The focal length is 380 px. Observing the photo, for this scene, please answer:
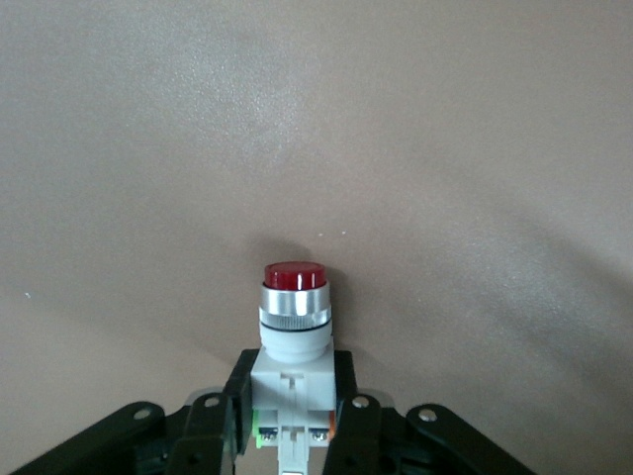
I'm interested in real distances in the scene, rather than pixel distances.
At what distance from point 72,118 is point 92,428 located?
0.418ft

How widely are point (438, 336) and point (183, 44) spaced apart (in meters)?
0.162

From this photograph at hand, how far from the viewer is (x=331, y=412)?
0.461 feet

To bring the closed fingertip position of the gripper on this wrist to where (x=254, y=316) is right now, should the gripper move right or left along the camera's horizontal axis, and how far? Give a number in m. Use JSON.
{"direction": "left", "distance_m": 0.018}

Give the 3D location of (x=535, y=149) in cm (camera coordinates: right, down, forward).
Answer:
(8.6, -3.7, 15.1)

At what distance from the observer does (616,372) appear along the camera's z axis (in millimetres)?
162

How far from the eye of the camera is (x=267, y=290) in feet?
0.470

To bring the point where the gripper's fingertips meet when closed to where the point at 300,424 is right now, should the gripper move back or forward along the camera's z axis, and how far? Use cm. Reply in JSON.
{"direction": "back", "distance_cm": 2.6}

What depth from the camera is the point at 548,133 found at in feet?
0.493

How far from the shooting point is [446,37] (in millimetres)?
148

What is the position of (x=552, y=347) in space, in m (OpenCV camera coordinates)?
(0.100, 0.045, 0.163)

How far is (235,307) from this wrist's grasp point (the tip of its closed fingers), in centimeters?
4.3

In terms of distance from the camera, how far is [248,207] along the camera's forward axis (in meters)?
0.163

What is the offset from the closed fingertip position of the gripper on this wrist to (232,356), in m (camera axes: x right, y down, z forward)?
(-0.029, -0.010, 0.009)

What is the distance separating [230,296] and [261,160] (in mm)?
60

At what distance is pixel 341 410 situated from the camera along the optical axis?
0.381 ft

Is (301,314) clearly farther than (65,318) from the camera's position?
No

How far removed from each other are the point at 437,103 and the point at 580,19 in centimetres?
5.9

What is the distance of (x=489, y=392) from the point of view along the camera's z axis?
6.59 inches

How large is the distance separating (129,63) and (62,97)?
3.3cm

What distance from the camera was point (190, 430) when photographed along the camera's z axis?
100 millimetres

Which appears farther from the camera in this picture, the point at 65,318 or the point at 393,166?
the point at 65,318

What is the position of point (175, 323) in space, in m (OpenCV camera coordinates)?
(-0.065, 0.037, 0.173)

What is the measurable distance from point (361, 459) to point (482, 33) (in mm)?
153

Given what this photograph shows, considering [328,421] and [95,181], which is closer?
[328,421]
